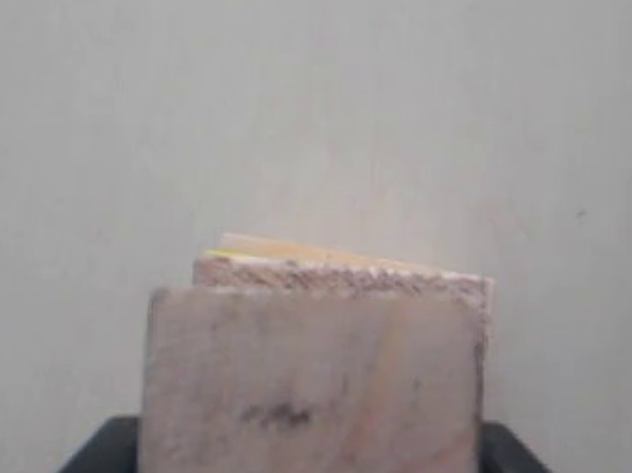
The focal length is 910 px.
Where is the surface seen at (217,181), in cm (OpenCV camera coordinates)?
(-3.7, -2.1, 34.4)

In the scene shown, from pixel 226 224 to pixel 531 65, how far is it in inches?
5.13

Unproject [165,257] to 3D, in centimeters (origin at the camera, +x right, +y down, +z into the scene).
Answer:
(-5.6, 0.8, 33.9)

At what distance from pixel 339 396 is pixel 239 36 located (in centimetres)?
27.0

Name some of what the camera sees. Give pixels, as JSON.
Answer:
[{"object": "tower", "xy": [346, 278]}]

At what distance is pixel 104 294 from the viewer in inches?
13.31

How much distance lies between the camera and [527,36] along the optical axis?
349 millimetres

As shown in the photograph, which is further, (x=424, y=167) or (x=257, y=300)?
(x=424, y=167)

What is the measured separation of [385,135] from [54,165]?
126 mm

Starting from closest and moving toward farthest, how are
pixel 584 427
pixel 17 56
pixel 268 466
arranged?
pixel 268 466 → pixel 584 427 → pixel 17 56

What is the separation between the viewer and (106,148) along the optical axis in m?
0.346

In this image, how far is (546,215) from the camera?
339 millimetres

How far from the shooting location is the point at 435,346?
10.2 cm

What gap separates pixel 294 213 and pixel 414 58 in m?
0.075

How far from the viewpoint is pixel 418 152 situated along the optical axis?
0.344 metres

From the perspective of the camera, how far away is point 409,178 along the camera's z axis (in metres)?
0.342

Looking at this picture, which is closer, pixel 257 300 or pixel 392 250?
pixel 257 300

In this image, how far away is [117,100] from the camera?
34.9 centimetres
